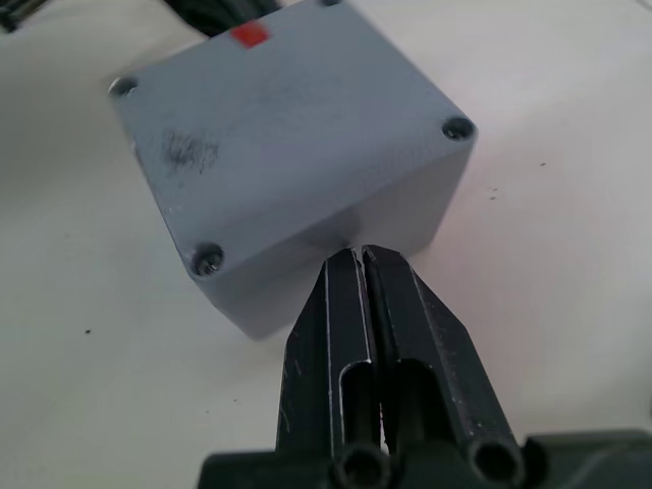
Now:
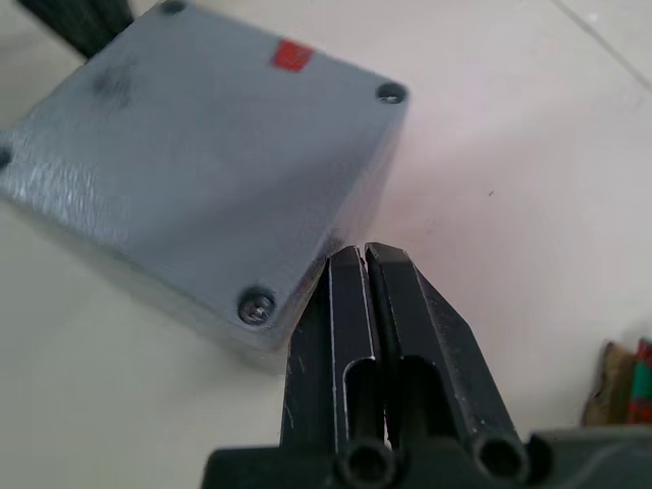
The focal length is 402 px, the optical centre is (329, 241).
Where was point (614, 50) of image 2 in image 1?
out of view
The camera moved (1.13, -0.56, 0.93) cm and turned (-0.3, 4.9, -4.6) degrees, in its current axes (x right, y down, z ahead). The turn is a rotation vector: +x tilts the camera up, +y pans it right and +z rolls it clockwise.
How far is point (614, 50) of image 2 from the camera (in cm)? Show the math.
Same point in image 1: out of view, so can't triangulate
Depth by eye ≈ 18.8 cm
